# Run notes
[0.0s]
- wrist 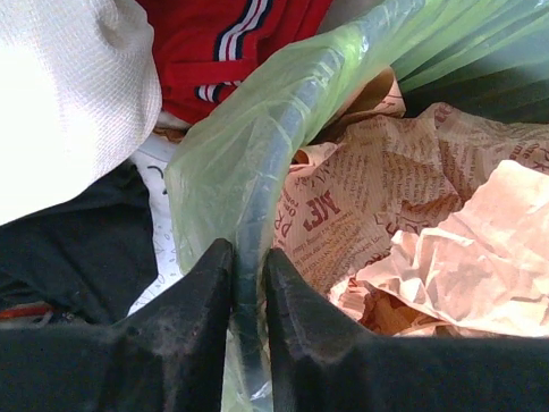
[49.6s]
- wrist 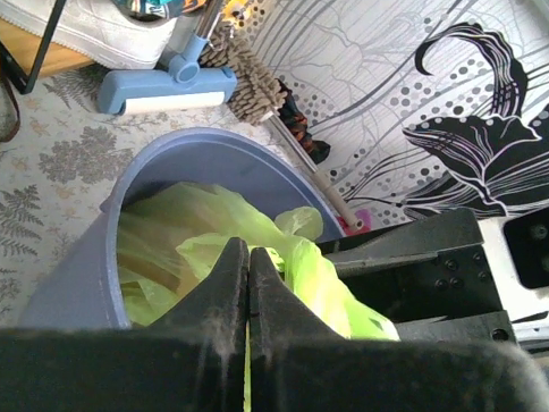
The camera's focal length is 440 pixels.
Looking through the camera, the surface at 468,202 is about 83 centimeters away.
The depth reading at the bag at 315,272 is 15 centimeters.
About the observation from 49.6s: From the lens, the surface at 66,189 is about 55 centimeters away.
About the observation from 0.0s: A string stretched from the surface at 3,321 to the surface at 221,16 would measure 29 centimeters.
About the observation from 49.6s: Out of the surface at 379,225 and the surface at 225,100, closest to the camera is the surface at 225,100.
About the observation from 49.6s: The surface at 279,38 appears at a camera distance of 90 centimeters.
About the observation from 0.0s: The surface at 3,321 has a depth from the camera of 34 centimeters.
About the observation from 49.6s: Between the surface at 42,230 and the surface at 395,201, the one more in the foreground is the surface at 42,230.
